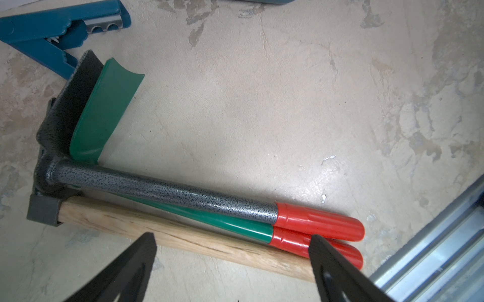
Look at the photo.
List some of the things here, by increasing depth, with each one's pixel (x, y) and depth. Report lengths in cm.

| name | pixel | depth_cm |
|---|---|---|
| green metal hand trowel | [114, 89] | 17.9 |
| blue stapler | [43, 36] | 19.2 |

